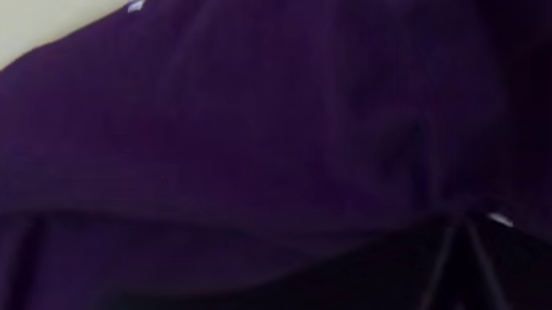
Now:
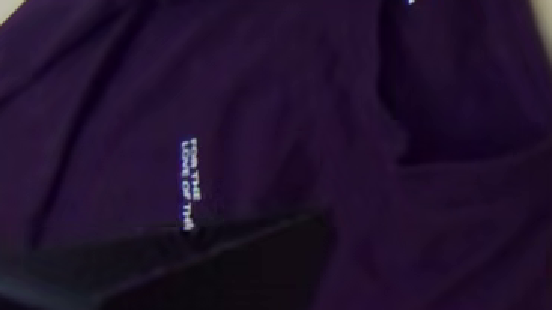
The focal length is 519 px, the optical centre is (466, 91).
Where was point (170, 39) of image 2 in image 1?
[83, 277]
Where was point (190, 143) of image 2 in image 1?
out of view
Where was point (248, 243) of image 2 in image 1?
on the gripper
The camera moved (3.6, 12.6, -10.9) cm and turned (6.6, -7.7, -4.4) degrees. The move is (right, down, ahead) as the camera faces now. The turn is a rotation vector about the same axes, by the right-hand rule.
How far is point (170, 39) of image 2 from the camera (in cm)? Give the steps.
In image 1: (83, 277)
Lens distortion: too large to triangulate
Depth ≈ 29.5 cm
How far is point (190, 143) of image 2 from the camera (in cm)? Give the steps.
In image 1: out of view, so can't triangulate
Depth ≈ 27.9 cm
